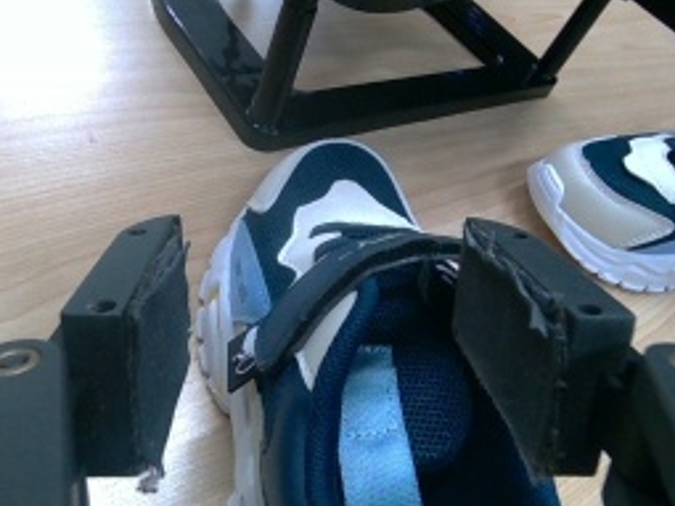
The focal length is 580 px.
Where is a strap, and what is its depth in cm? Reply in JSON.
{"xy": [260, 351], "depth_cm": 15.0}
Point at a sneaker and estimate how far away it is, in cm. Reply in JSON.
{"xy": [665, 205], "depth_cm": 29.3}
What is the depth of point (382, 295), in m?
0.157
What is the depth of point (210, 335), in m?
0.209
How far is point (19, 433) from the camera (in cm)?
6.1
